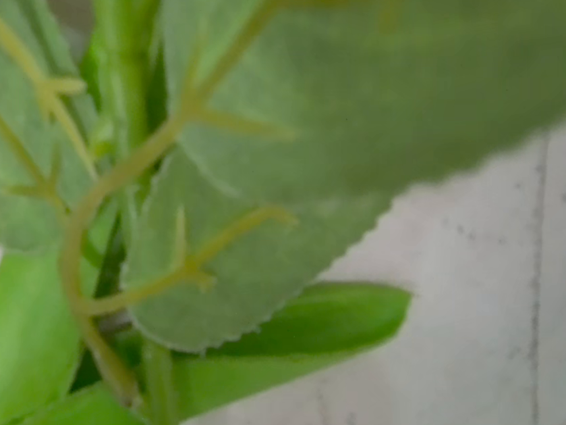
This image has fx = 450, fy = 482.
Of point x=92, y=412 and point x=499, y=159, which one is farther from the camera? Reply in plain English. Point x=499, y=159 is deeper.
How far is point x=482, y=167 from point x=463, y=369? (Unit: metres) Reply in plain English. Looks like 0.037 meters.
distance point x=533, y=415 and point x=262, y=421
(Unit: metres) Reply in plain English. The distance is about 0.055 meters.
